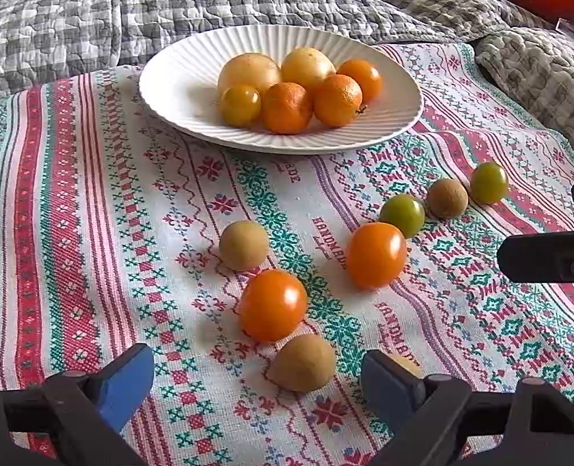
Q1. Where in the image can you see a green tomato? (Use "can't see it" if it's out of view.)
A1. column 402, row 215

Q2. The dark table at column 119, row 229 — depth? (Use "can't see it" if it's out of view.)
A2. can't see it

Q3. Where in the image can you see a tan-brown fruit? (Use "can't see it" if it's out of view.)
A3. column 303, row 362

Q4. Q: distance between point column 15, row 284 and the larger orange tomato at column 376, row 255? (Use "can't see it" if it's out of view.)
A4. 0.196 metres

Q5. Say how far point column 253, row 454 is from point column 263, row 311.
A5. 0.062 metres

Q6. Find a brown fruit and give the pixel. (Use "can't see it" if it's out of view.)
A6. column 448, row 198

